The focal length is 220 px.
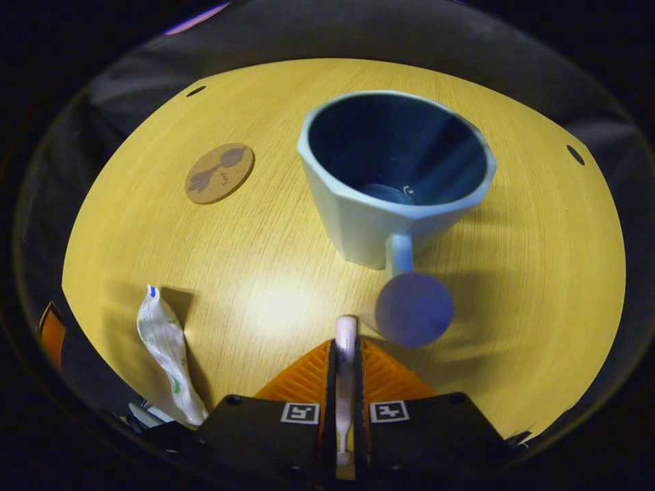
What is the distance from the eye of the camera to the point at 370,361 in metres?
0.11

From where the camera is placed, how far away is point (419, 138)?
102mm

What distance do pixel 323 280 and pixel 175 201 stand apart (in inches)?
7.52

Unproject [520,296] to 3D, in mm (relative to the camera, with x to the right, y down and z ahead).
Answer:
(164, 49, 128)

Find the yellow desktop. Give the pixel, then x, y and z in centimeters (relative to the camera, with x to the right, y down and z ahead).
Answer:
(263, 259), at (-5.0, 1.2, 16.4)

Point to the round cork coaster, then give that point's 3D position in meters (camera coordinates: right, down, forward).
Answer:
[220,172], at (-0.110, -0.084, 0.194)

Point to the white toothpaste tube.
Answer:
(166, 351)

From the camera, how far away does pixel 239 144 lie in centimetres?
20.5

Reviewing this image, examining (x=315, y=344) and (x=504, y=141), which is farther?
(x=504, y=141)

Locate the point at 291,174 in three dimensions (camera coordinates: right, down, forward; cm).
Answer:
(-3.3, -7.3, 18.6)

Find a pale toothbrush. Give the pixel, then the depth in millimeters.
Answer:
(344, 340), 129 millimeters

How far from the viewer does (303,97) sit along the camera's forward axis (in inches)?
8.90

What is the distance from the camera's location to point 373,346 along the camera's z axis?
0.12 m

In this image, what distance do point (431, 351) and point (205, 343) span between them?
18.0 cm

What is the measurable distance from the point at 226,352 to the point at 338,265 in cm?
12.3

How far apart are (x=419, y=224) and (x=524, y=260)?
0.17 meters

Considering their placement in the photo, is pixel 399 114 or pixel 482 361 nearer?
pixel 399 114

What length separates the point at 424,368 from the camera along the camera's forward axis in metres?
0.12

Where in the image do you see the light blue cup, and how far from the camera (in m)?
[396,181], 0.151 m

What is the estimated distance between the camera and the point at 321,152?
0.09 m

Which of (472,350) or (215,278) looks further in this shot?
(215,278)

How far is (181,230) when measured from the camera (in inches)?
7.15
